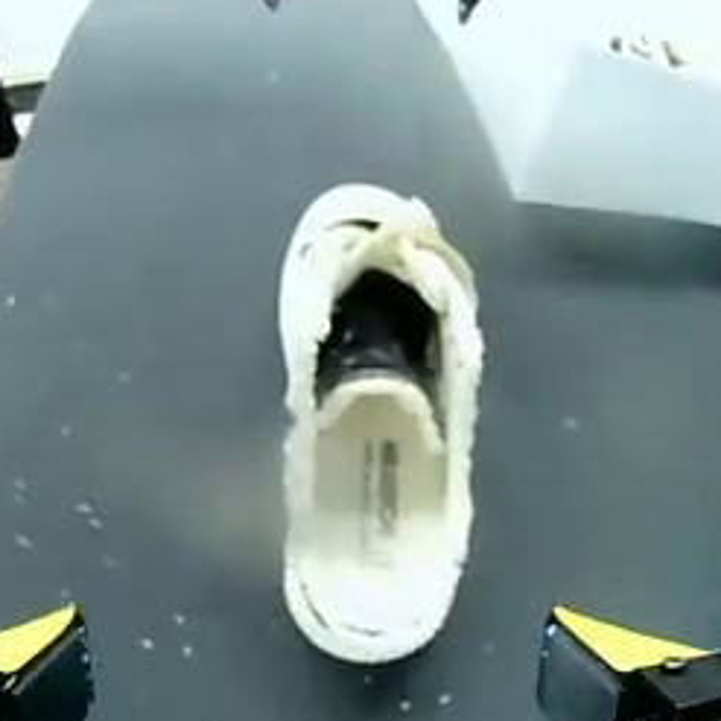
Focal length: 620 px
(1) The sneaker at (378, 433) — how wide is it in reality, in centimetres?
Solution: Approximately 7.8 centimetres
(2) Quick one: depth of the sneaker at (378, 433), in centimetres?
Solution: Approximately 29.5 centimetres
